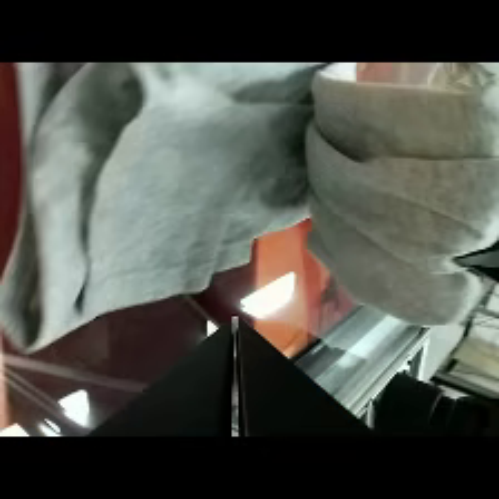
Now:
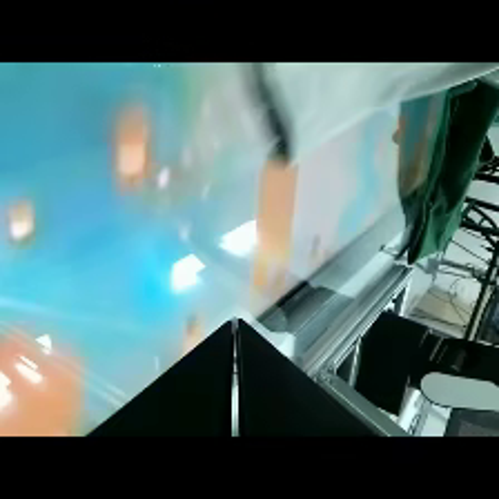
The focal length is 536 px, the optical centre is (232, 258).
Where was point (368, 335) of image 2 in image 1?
[381, 397]
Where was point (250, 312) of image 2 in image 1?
hidden
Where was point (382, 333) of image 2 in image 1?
[395, 395]
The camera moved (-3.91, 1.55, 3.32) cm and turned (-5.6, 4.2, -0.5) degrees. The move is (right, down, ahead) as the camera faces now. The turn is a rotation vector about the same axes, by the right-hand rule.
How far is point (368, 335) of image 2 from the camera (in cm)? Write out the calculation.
In image 1: (381, 397)
Lens distortion: small
Corrected for the turn = (381, 397) rotated by (5.6, -4.2, 0.5) degrees = (336, 341)
Shift in x = 336 - 368 = -32 px
Pixels from centre = 336 - 232 = 104 px
Depth = (focal length * move right - pixels from centre * move ahead) / shift = (536 * (-3.91) - 104 * 3.32) / (-32) = (-2095.76 - 345.28) / (-32) = -2441.04 / (-32) = 76.3 cm
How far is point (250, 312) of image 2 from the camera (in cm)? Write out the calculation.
In image 1: hidden, so can't triangulate
Depth: about 46.6 cm
